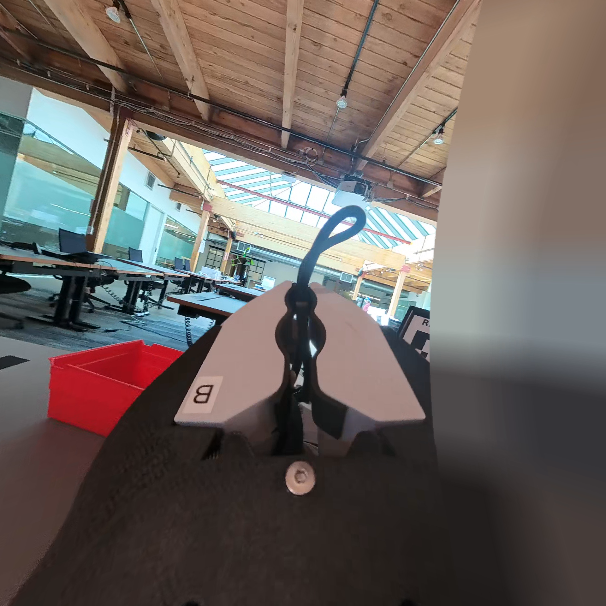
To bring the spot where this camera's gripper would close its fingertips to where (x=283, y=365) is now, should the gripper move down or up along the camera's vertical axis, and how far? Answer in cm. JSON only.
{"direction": "down", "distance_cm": 2.9}

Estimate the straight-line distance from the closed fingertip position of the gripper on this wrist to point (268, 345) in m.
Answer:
0.063

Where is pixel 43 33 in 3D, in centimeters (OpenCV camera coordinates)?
(-347.2, -360.7, 340.0)

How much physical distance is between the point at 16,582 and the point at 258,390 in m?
0.359

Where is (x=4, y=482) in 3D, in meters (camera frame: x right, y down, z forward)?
(-0.357, 0.214, 0.304)

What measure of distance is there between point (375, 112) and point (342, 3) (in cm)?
119.4

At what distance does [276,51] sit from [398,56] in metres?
1.287

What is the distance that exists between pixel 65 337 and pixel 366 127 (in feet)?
14.072

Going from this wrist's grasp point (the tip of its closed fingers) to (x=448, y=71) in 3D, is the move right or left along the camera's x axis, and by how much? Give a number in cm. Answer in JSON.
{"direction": "right", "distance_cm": 138.8}

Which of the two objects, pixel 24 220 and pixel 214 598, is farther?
pixel 24 220

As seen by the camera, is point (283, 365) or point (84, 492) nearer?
point (84, 492)

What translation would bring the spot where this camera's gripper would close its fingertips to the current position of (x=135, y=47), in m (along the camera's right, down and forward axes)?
(-2.128, -3.241, 3.095)

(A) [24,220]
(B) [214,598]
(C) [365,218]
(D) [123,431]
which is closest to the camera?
(B) [214,598]

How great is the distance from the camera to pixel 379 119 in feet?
10.661

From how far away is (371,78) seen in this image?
271.9 centimetres

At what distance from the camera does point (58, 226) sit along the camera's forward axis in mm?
4675

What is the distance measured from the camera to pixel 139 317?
152.17 inches

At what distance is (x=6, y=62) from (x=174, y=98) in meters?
2.269

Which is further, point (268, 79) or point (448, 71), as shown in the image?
point (268, 79)

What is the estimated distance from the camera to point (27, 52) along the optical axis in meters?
3.575

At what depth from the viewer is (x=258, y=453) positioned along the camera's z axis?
0.302 feet

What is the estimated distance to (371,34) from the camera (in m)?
2.293

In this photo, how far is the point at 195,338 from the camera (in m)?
3.483

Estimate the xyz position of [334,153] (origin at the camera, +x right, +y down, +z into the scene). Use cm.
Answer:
(50.9, -242.3, 412.2)

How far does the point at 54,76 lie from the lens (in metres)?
3.732

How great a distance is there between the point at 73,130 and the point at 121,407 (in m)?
6.434

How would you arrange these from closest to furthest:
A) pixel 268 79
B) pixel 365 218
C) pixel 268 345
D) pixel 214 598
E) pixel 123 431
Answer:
pixel 214 598
pixel 123 431
pixel 268 345
pixel 365 218
pixel 268 79
